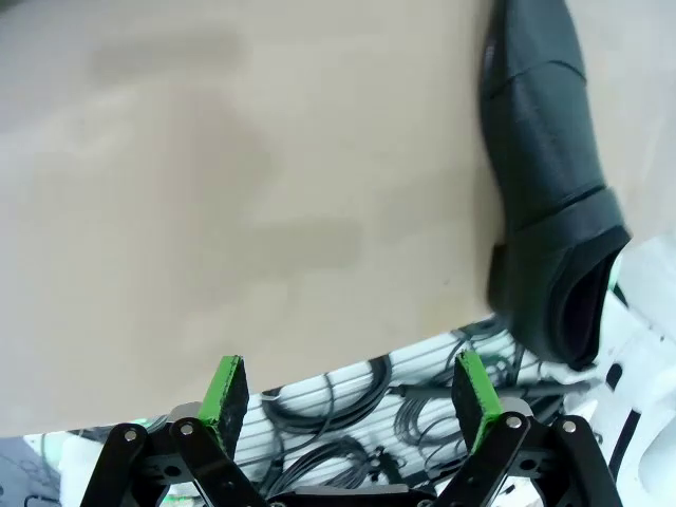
more distant of the spot at pixel (188, 203) / the spot at pixel (510, 364)	the spot at pixel (510, 364)
distance camera to the spot at pixel (98, 185)	17.7 centimeters
depth separation the spot at pixel (61, 185) to the spot at pixel (242, 325)	7.5 centimeters
measured depth of the spot at pixel (349, 118)	20.2 centimeters
distance the spot at pixel (242, 325) to the spot at pixel (349, 118)	14.6 centimeters
point-to-point distance the spot at pixel (61, 185)–the spot at pixel (578, 75)	31.2 centimeters
depth reading for the spot at pixel (578, 75)	18.6 centimeters
